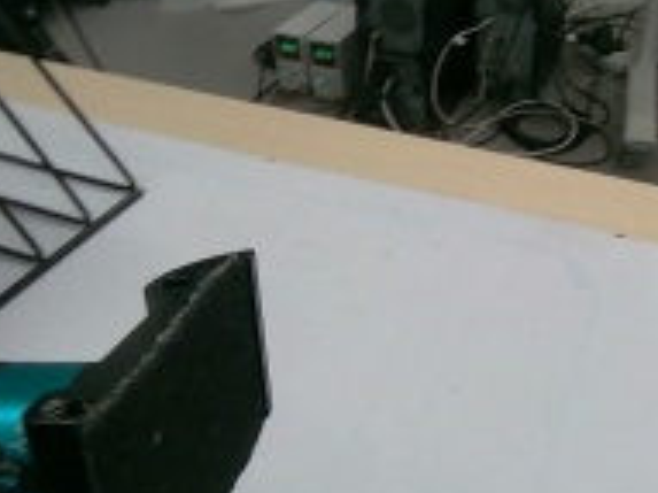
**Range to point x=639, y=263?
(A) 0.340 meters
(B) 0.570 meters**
(A)

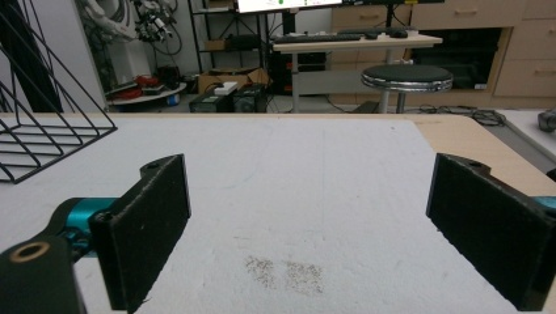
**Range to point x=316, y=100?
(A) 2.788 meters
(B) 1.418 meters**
(A)

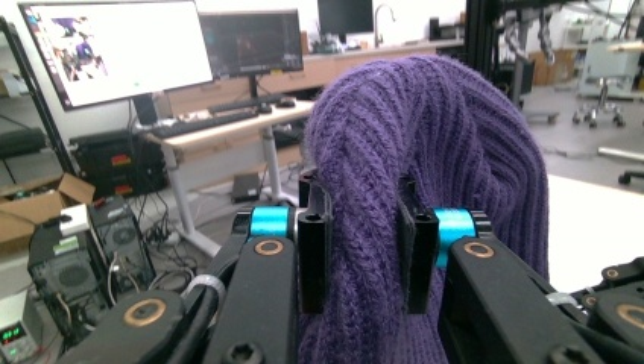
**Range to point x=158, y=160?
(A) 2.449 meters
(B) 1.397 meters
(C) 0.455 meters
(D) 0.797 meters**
(A)

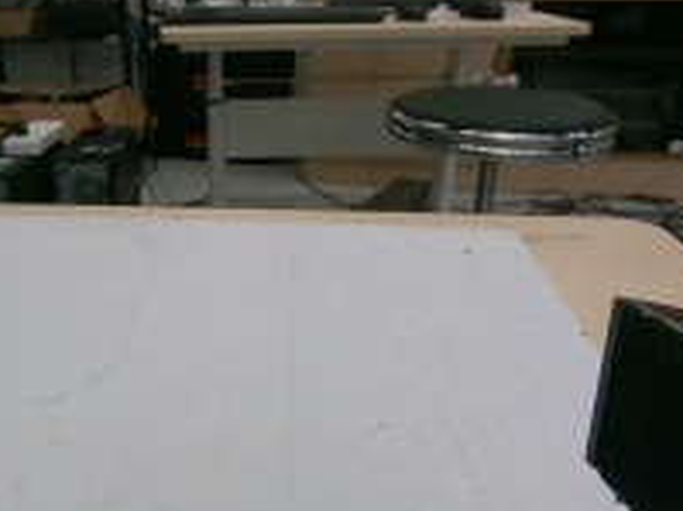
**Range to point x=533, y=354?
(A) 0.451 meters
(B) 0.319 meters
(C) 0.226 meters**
(B)

